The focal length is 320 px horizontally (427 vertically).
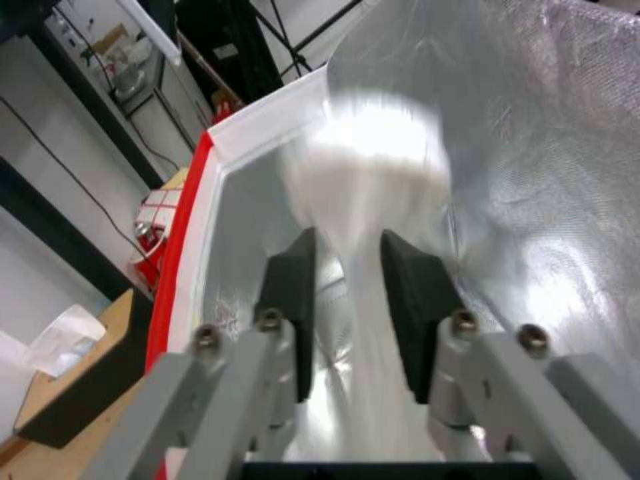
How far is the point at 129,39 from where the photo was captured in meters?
1.941

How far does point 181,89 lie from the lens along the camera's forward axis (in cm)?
187.2

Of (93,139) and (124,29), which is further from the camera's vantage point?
(124,29)

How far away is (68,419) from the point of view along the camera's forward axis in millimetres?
567

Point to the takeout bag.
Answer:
(533,167)

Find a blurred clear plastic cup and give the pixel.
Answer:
[373, 153]

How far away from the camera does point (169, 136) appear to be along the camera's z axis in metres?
1.522

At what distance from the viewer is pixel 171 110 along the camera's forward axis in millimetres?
1534

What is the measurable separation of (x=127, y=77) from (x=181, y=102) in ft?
1.260

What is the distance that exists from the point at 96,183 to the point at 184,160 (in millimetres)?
699

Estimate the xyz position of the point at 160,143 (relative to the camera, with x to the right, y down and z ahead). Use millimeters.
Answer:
(-732, -334, 1480)

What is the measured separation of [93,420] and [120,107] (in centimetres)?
111.3

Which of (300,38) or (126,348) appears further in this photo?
(300,38)

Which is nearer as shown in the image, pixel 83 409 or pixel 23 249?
pixel 83 409

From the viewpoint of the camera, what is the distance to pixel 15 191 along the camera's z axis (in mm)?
611

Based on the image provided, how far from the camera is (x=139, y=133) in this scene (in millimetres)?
1387

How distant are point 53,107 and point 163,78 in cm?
84.7

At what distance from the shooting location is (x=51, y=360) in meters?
0.565

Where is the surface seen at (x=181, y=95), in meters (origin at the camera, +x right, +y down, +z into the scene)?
(-0.785, -0.616, 1.824)
